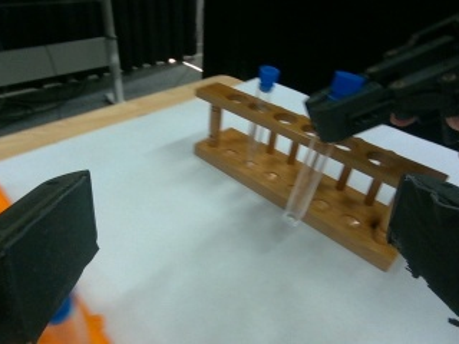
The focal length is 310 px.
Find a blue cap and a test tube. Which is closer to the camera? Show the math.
Blue cap: at (347, 82), depth ≈ 17.7 cm
Test tube: at (268, 72), depth ≈ 27.8 cm
Comparison: 17.7 < 27.8
Closer to the camera: blue cap
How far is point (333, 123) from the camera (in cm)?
18.0
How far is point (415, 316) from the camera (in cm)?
23.1
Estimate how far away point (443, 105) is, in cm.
15.7
